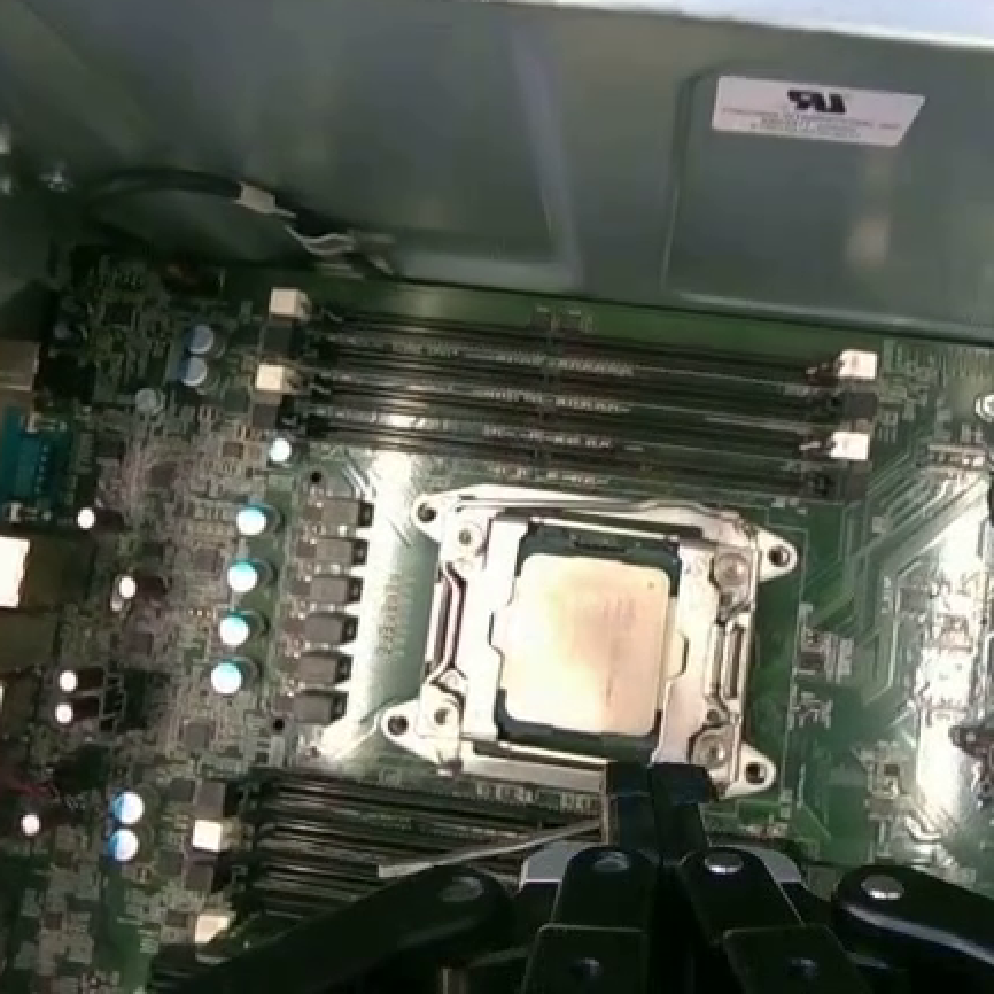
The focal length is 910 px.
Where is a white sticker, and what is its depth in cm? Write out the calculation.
Pixel: (806, 111)
Opposite edges: (714, 102), (913, 122)
Apparent span = sqrt((913 - 714)**2 + (122 - 102)**2) = 200 px
Actual span ~ 3.1 cm
Distance = focal length * actual span / apparent span = 910 * 3.1 / 200 = 14.1 cm
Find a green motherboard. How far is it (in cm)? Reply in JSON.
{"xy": [944, 685], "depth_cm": 24.0}
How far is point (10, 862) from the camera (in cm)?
24.3
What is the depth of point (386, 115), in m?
0.163
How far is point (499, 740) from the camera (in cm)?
23.6
